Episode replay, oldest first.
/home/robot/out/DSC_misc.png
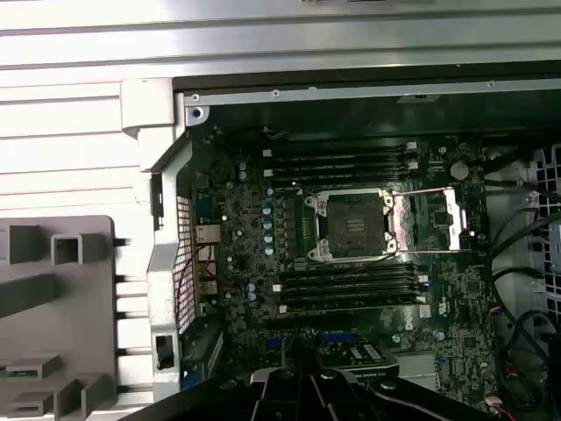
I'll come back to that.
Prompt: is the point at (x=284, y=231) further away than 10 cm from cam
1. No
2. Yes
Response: 2

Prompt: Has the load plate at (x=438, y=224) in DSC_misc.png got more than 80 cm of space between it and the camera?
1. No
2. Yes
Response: 1

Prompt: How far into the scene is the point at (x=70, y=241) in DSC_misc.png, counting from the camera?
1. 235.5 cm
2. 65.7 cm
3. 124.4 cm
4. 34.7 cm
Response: 4

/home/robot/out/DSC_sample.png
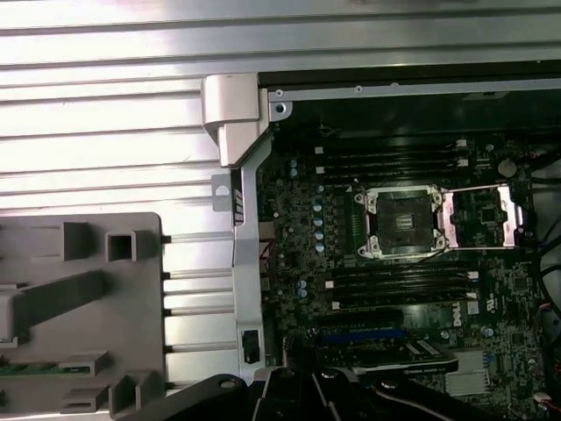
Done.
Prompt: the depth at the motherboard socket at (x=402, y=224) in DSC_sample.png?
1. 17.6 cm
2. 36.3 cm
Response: 2

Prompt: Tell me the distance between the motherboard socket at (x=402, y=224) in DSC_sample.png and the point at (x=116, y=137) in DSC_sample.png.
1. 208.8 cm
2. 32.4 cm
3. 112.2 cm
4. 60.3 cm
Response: 2

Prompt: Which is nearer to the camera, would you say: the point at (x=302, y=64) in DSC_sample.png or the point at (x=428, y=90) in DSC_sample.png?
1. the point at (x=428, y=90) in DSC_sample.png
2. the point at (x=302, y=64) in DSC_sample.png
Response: 1

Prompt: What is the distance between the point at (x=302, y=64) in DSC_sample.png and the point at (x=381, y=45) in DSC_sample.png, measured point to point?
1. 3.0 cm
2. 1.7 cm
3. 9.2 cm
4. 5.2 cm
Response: 3

